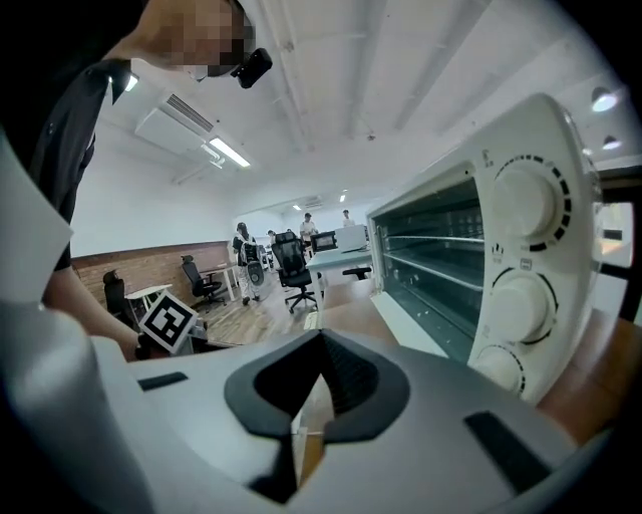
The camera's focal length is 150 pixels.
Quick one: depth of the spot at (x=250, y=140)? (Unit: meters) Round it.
~2.60m
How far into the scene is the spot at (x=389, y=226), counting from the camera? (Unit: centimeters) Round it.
~37cm
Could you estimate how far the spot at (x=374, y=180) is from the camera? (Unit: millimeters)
~3618mm
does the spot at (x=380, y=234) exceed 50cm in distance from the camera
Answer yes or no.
No
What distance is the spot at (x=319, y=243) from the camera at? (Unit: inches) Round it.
~75in
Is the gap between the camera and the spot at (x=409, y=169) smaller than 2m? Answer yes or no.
No
